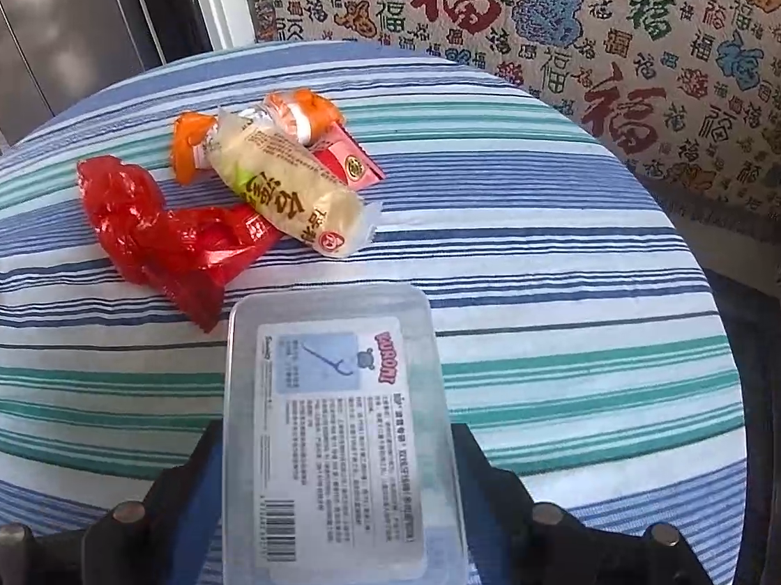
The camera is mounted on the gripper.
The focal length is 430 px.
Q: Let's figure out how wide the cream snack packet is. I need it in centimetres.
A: 3.5
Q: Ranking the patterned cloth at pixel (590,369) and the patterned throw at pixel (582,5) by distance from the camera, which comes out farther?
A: patterned throw
